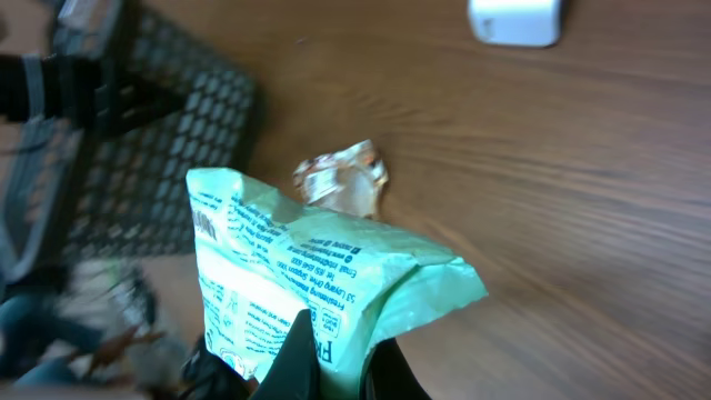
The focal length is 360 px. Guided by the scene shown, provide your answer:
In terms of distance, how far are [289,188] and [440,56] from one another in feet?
0.990

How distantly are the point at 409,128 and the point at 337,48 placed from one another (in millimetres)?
214

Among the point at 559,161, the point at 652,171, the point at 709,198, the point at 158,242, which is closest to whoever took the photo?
the point at 709,198

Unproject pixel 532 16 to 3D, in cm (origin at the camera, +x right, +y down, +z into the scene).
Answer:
(18.3, -18.5, 36.2)

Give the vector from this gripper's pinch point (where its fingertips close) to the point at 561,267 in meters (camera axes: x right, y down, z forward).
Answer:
(0.200, 0.031, 0.248)

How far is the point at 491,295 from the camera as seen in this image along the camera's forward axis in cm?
37.5

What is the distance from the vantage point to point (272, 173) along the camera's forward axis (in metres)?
0.624

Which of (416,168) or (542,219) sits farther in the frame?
(416,168)

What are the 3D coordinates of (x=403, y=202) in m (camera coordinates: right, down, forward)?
(0.065, 0.005, 0.459)

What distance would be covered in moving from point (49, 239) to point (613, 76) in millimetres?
678

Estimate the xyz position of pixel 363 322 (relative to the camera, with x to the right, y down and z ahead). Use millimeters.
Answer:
(2, 24, 71)

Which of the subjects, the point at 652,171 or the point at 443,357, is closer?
the point at 652,171

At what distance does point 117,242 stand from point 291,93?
0.364 meters

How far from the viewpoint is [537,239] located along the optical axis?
36.0cm

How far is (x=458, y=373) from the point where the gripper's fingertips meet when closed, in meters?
0.343

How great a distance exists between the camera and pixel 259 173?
0.648 m

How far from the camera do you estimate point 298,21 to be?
0.665 m

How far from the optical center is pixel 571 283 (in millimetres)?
335

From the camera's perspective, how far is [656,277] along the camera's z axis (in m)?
0.301

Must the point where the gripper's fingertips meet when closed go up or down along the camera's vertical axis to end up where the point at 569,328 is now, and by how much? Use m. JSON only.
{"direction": "down", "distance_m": 0.085}

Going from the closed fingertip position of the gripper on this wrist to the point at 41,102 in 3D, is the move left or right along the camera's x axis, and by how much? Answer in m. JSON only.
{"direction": "left", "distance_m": 0.284}

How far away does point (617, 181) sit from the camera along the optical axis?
0.329 meters

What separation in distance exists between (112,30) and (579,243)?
1.863ft

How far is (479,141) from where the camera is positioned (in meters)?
0.415

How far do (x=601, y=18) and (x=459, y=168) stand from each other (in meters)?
0.205

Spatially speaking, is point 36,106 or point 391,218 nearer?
point 36,106

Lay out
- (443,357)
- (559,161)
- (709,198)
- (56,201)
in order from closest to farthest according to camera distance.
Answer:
(709,198), (559,161), (443,357), (56,201)
